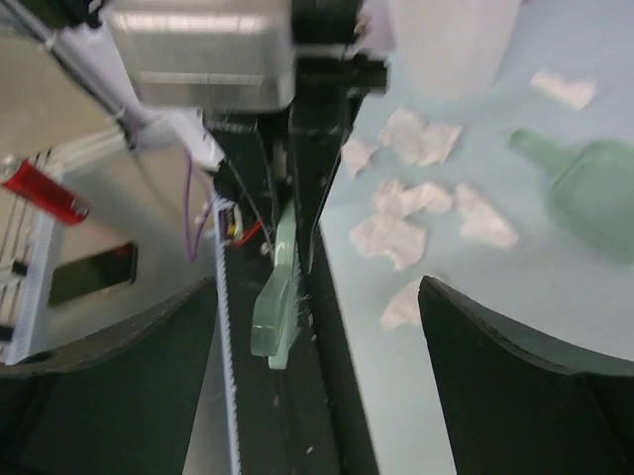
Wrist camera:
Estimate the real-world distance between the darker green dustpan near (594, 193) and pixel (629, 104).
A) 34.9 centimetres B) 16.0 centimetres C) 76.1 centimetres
B)
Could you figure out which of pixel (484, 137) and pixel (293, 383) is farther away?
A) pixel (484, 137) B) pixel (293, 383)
A)
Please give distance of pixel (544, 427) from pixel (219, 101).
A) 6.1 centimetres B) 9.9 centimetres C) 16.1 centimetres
B)
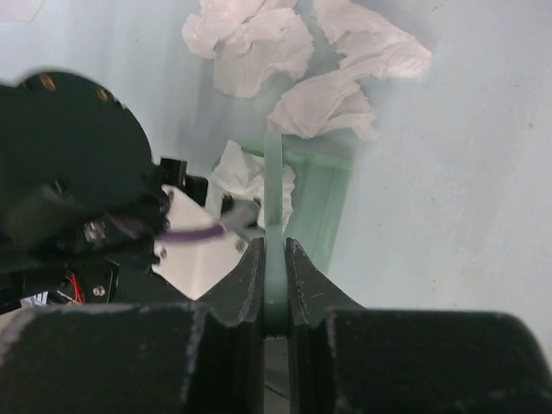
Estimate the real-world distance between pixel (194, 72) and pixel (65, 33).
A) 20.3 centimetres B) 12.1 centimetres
A)
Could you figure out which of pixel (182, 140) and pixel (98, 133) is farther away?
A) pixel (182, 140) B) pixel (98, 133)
A)
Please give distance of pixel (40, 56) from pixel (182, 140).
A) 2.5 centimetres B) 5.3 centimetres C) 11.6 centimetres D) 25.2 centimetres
D)
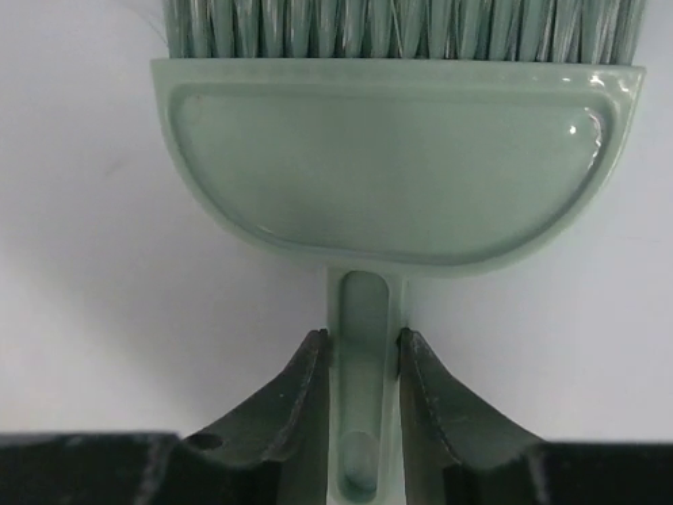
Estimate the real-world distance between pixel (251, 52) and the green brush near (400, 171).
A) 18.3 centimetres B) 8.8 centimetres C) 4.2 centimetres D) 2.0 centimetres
C)
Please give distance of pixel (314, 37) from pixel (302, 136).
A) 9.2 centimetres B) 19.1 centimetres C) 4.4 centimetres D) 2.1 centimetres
D)
